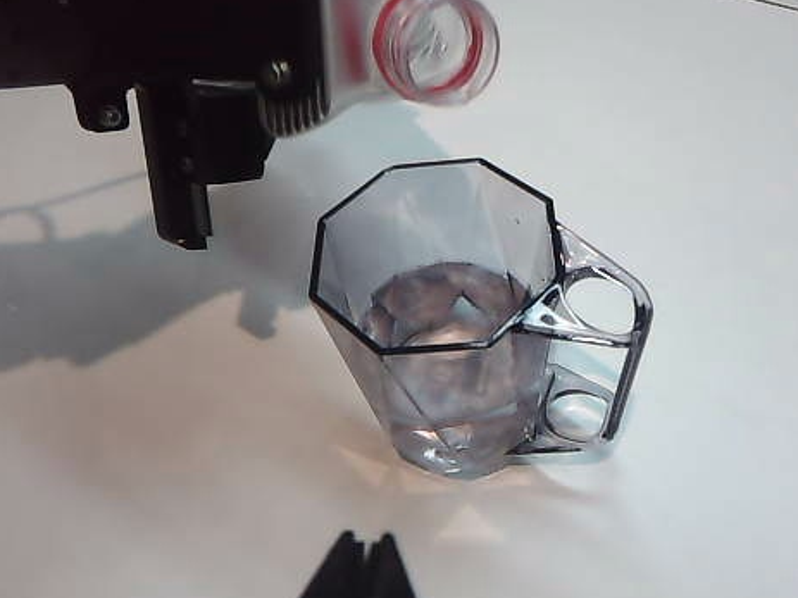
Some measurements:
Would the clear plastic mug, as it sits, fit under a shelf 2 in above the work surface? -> No
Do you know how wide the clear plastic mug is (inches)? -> 3.4
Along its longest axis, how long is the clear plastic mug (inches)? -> 4.9
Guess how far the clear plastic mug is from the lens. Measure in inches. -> 11.8
